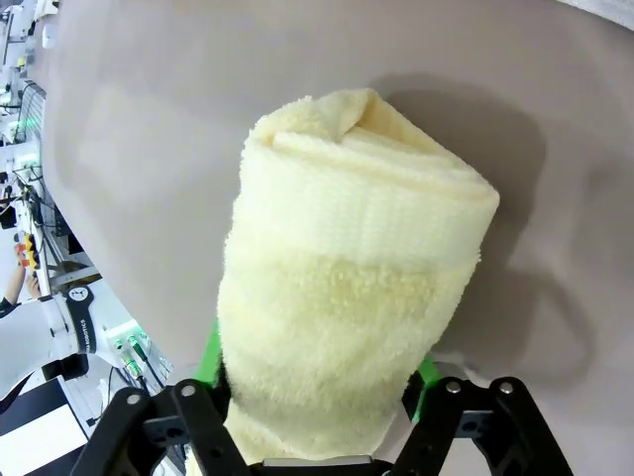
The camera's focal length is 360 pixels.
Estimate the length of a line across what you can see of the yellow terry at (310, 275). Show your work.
Actual size ≈ 7.3 cm
Opposite edges: (224, 260), (458, 303)
Size in pixels = √((458 - 224)² + (303 - 260)²) = 238 px
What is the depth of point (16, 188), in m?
1.54
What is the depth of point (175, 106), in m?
0.22
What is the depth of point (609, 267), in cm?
9.7
